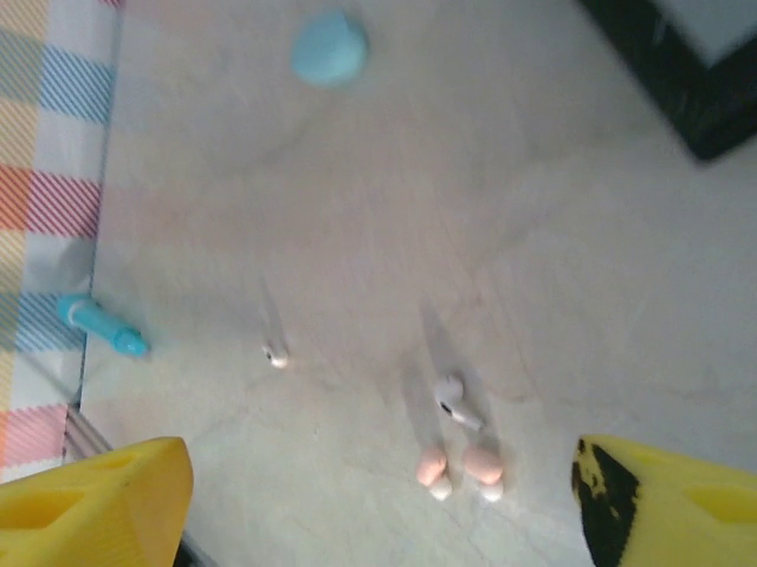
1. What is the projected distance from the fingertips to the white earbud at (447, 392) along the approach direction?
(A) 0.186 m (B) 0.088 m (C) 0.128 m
C
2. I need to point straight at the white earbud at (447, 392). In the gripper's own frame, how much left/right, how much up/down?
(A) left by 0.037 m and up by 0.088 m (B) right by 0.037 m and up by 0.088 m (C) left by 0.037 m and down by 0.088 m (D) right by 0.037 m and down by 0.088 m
D
